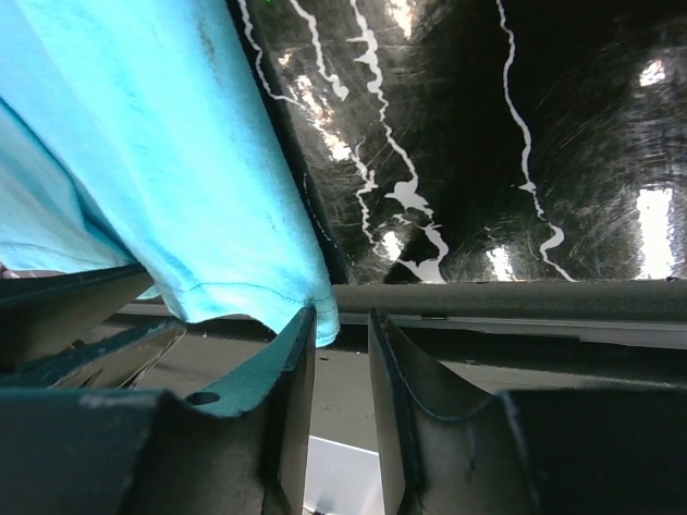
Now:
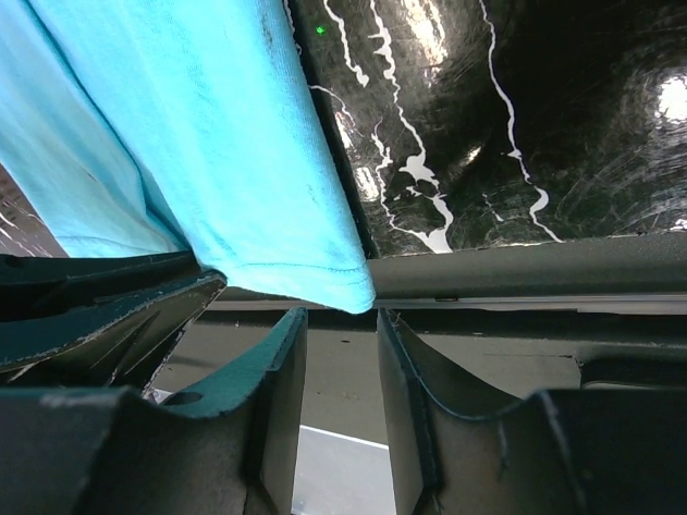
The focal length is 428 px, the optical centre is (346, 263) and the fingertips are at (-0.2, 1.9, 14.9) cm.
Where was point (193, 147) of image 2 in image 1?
[131, 160]
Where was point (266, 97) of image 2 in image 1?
[210, 117]
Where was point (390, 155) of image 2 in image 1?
[374, 179]
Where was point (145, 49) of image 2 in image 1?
[54, 49]
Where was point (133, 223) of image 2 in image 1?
[71, 234]
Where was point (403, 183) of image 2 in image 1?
[390, 210]
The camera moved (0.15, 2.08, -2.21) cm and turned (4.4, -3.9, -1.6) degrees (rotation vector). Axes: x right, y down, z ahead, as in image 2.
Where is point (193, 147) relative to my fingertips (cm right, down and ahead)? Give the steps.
In image 1: (131, 160)
Lens distortion: small
Without the rotation = (131, 160) rotated by (-4.4, 3.9, 1.6) degrees = (172, 192)
Disparity in y = 192 − 147 = 45 px
Pixels from centre = 192 − 263 = -71 px
Depth = (focal length × move down − pixels from centre × move ahead) / disparity = (428 × 2.08 − (-71) × (-2.21)) / 45 = (890.24 − 156.91) / 45 = 733.33 / 45 = 16.3 cm
Right of the camera = (x − centre x) × depth / focal length = (193 − 346) × 16.3 / 428 = -5.8 cm
Down from the camera = (y − centre y) × depth / focal length = (147 − 263) × 16.3 / 428 = -4.4 cm
From the fingertips = (right, down, depth) − fingertips = (-5.8, -4.4, 16.3) − (-0.2, 1.9, 14.9) = (-5.6, -6.3, 1.4) cm
Is that point where the fingertips would close? no
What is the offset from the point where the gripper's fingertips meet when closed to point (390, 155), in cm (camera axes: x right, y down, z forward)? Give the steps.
In image 1: (374, 179)
Lens distortion: small
Without the rotation = (374, 179) rotated by (-4.4, 3.9, 1.6) degrees = (405, 213)
Disparity in y = 213 − 155 = 58 px
Pixels from centre = 213 − 263 = -50 px
Depth = (focal length × move down − pixels from centre × move ahead) / disparity = (428 × 2.08 − (-50) × (-2.21)) / 58 = (890.24 − 110.5) / 58 = 779.74 / 58 = 13.4 cm
Right of the camera = (x − centre x) × depth / focal length = (390 − 346) × 13.4 / 428 = 1.4 cm
Down from the camera = (y − centre y) × depth / focal length = (155 − 263) × 13.4 / 428 = -3.4 cm
From the fingertips = (right, down, depth) − fingertips = (1.4, -3.4, 13.4) − (-0.2, 1.9, 14.9) = (1.6, -5.3, -1.5) cm
Is that point where the fingertips would close? no
